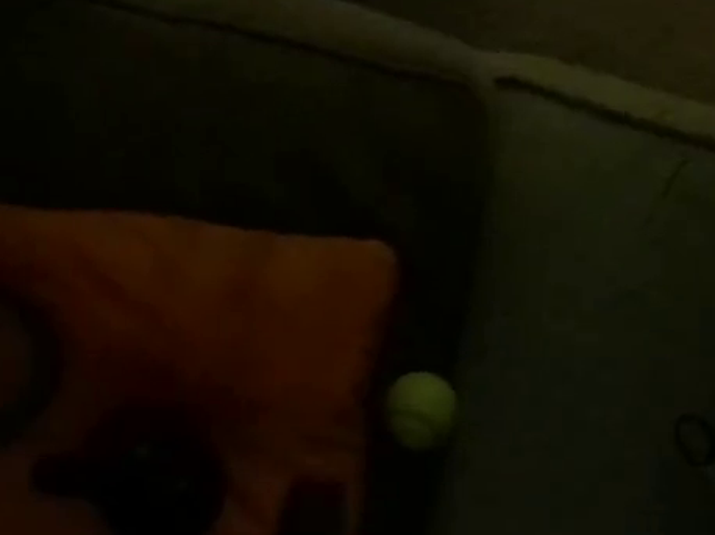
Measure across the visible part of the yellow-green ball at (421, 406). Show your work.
Real span ≈ 5.8 cm
Opposite edges: (421, 373), (421, 449)
Span in the image = 449 - 373 = 76 px
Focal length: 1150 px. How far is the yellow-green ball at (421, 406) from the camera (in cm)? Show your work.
Depth = focal length * real span / span in the image = 1150 * 5.8 / 76 = 87.8 cm
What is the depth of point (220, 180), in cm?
88.2
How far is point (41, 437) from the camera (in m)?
0.811
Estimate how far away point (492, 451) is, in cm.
85.1
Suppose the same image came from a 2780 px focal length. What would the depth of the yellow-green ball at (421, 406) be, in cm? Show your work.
Depth = focal length * real span / span in the image = 2780 * 5.8 / 76 = 212.2 cm
